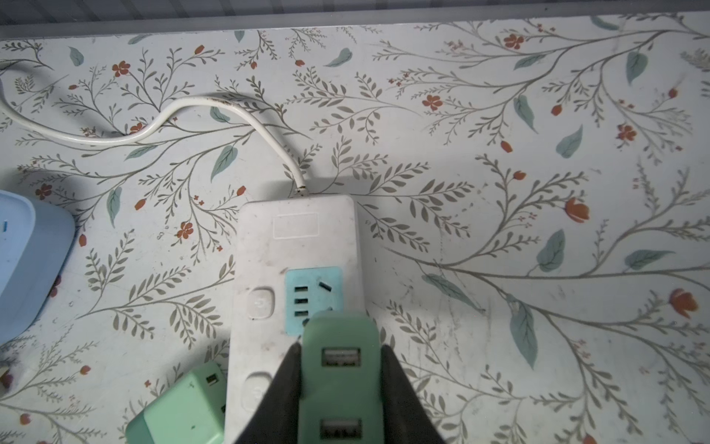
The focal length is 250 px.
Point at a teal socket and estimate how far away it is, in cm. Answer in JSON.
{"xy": [313, 296], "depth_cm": 14.6}
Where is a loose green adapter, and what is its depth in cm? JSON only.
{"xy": [180, 407], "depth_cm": 13.7}
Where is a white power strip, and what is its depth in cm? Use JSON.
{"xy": [269, 246], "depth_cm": 15.7}
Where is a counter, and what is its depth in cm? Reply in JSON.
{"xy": [499, 192], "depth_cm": 18.2}
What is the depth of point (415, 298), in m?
0.168
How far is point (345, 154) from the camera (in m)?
0.201
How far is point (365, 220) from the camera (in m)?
0.185
